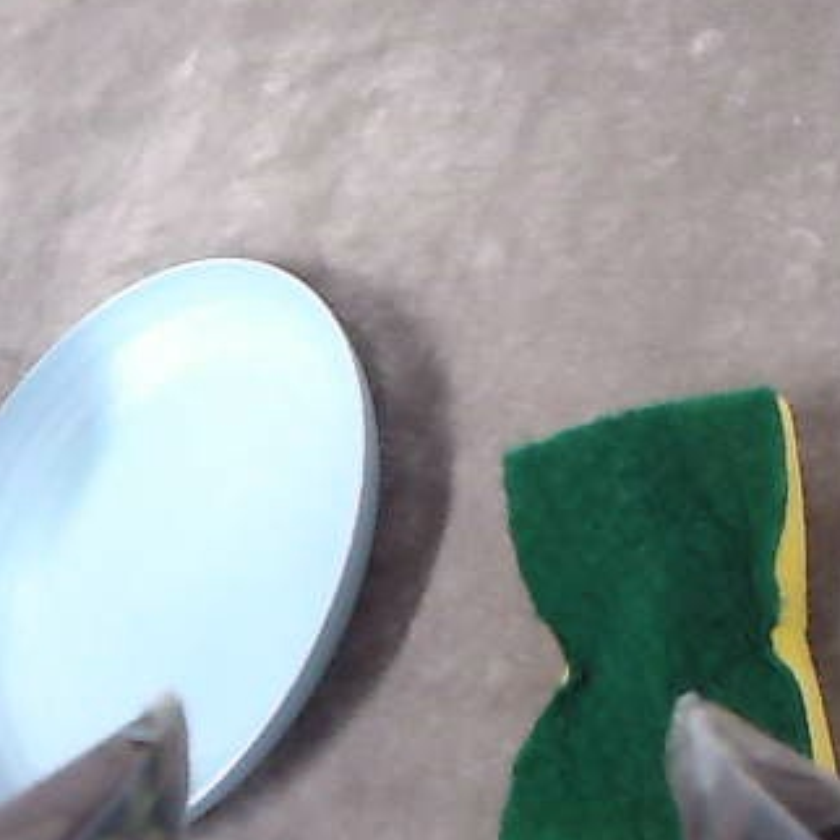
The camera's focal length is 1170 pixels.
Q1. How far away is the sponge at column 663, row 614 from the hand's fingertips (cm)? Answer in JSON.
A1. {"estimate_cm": 12.1}

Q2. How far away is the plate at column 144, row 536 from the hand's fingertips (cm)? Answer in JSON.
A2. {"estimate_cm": 28.6}

